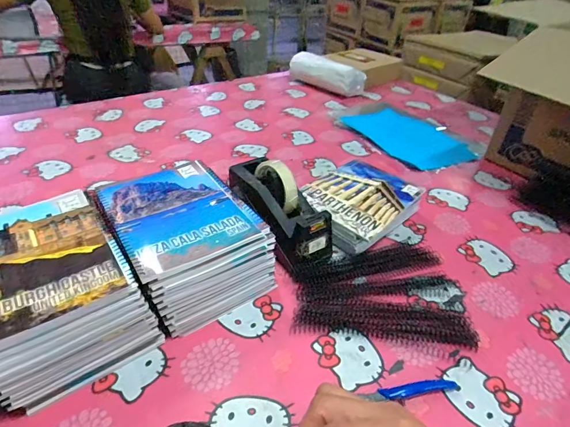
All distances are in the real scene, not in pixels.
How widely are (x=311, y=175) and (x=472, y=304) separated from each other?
1.281ft

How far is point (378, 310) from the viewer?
491 mm

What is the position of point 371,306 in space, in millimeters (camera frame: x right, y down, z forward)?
(119, 129, 499)

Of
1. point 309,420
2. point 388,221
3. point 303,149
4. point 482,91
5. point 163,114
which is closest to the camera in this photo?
point 309,420

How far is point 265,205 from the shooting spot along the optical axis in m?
0.55

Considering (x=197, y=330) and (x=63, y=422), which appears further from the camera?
(x=197, y=330)

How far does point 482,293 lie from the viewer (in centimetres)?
53.7

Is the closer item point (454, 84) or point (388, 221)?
point (388, 221)

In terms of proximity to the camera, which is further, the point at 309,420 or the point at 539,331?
the point at 539,331

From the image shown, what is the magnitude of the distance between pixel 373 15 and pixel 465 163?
198.1cm

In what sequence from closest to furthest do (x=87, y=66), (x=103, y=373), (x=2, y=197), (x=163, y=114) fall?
(x=103, y=373), (x=2, y=197), (x=163, y=114), (x=87, y=66)

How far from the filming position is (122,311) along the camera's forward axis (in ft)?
1.25

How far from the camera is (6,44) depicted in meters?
1.55

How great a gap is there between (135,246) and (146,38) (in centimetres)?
166.9

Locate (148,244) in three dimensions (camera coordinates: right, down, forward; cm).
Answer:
(-15.4, 3.5, 40.8)

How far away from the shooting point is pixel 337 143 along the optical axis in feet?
2.98

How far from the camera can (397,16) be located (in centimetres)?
224.5

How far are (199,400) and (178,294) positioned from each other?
11.6 centimetres

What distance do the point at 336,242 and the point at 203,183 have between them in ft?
0.75

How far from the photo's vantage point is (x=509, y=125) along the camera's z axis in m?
0.80

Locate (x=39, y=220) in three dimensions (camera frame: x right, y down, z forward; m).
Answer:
(-0.294, 0.008, 0.432)

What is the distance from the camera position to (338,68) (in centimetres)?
112.6

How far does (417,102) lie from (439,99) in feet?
0.28
